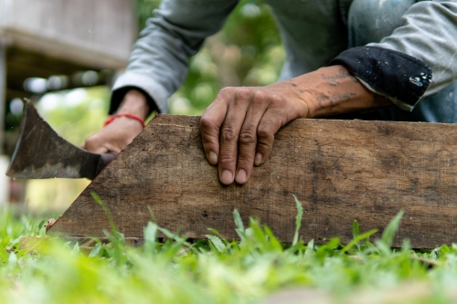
Q: Measure the straight-line distance from the red string bracelet located at (126, 115) to the dark cuff located at (387, 72).
A: around 41.2cm
Q: For this image, determine the depth of the dark cuff located at (387, 72).
A: around 82.7cm
Q: camera to the red string bracelet longer than camera to the surface at (450, 17)? (yes/no)
A: yes
Q: What distance separates the surface at (398, 5) from the surface at (104, 140)?
A: around 44.7cm
Q: Would you say the surface at (104, 140) or the surface at (308, 212) is farther from the camera?
A: the surface at (104, 140)
Q: What's the range from the camera to the surface at (398, 5)?
A: around 96.0cm
